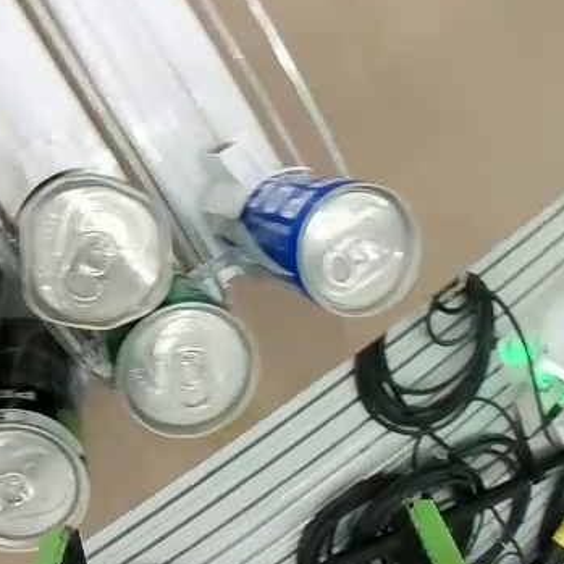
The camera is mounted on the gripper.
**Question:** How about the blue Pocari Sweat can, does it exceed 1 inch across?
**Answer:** yes

